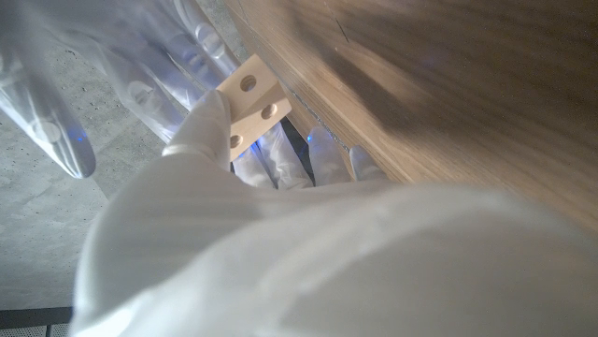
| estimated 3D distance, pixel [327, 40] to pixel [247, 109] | 5.2 inches |
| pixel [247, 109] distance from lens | 5.1 inches |
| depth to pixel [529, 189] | 4.3 inches |
